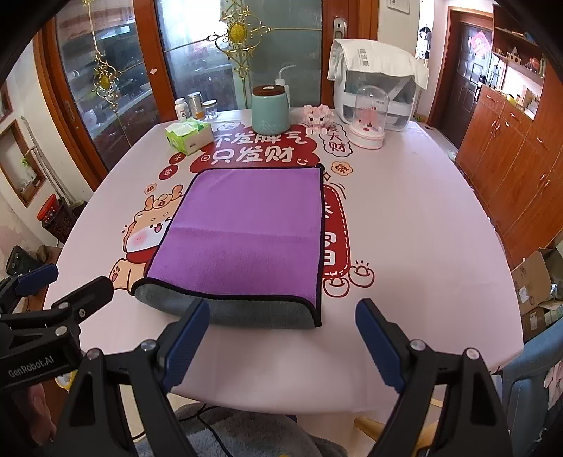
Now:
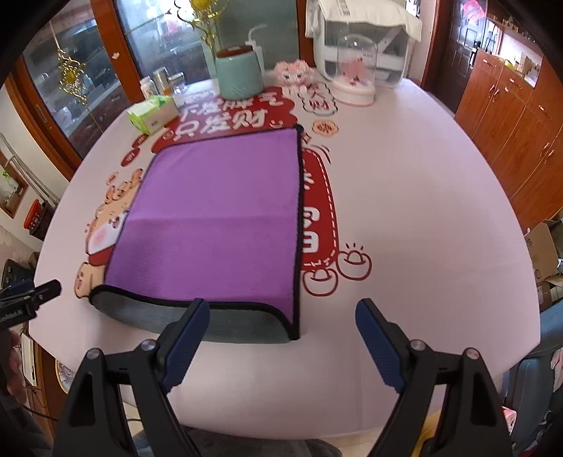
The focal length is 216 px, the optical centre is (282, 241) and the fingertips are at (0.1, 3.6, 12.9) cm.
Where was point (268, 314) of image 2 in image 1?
[300, 305]
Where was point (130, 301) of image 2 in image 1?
[175, 293]
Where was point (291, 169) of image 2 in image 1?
[315, 202]
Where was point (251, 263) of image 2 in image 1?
[284, 270]
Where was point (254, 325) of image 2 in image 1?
[289, 313]
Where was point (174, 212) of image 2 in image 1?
[218, 225]
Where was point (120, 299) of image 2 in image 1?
[165, 292]
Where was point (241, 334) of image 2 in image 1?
[277, 320]
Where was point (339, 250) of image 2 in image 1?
[350, 265]
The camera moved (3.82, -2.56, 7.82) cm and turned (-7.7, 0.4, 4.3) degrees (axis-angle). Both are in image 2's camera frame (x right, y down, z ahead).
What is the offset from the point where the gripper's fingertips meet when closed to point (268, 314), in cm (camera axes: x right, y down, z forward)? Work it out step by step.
In image 1: (300, 305)
Lens distortion: small
Corrected for the turn = (300, 305) rotated by (7.7, -0.4, -4.3) degrees = (302, 273)
Parallax in y = 273 - 314 = -41 px
Pixels from centre = 273 - 241 = 32 px
Depth = (focal length * move down - pixels from centre * move ahead) / parallax = (216 * (-2.56) - 32 * 7.82) / (-41) = (-552.96 - 250.24) / (-41) = -803.2 / (-41) = 19.6 cm
Right of the camera ~ -1.3 cm
Down from the camera ~ 6.9 cm
Offset = (right, down, depth) - fingertips = (-1.3, 6.9, 19.6) - (0.1, 3.6, 12.9) = (-1.4, 3.3, 6.7) cm
Between the fingers? no
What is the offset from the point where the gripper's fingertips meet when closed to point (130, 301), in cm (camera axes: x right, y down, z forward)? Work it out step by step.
In image 1: (175, 293)
Lens distortion: too large to triangulate
Depth ~ 21.9 cm
Right of the camera ~ -19.5 cm
Down from the camera ~ 7.6 cm
Offset = (right, down, depth) - fingertips = (-19.5, 7.6, 21.9) - (0.1, 3.6, 12.9) = (-19.6, 4.0, 9.0) cm
Between the fingers? no
